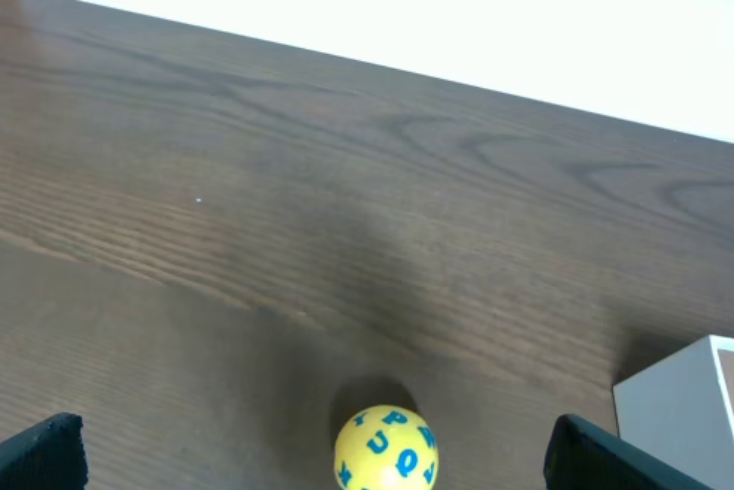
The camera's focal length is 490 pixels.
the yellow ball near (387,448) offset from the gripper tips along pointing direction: 14 cm.
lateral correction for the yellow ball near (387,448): Right.
